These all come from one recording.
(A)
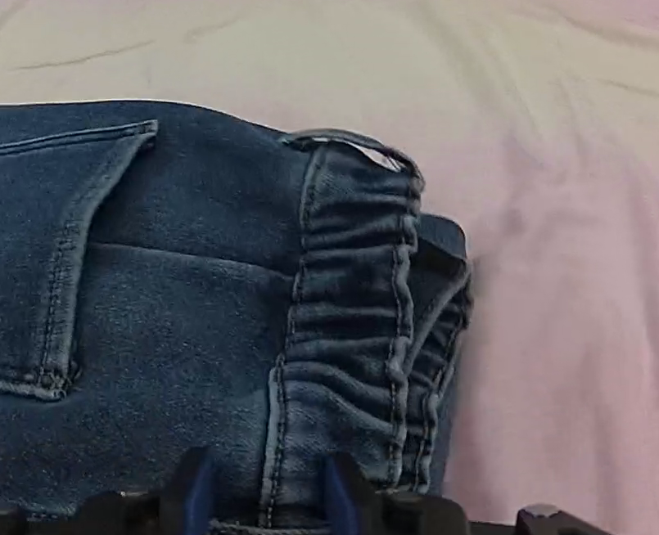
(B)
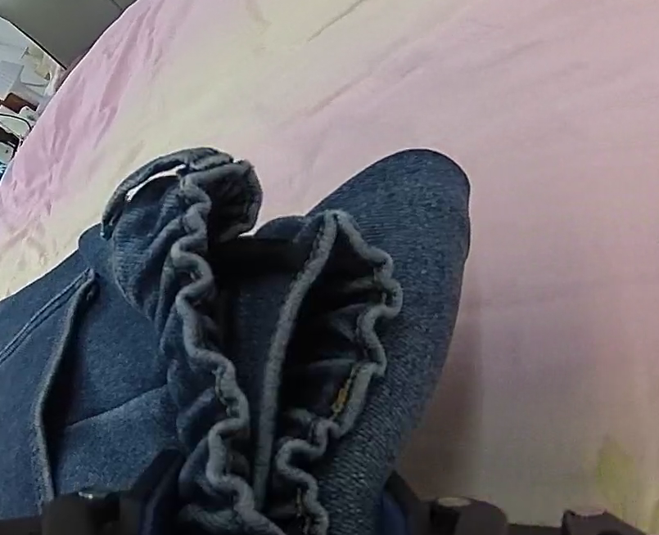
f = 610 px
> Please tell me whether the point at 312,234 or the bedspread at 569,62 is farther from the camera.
bedspread at 569,62
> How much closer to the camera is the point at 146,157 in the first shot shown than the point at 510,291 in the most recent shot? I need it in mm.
46
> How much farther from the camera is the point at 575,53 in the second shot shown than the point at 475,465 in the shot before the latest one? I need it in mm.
76
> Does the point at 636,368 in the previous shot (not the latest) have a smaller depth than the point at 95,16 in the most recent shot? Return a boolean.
True
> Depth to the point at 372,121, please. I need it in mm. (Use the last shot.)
362
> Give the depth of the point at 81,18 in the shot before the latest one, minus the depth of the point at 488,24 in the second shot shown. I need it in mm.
171
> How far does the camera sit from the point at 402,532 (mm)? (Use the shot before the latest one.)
87
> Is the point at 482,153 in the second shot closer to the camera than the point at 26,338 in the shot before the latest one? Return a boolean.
False
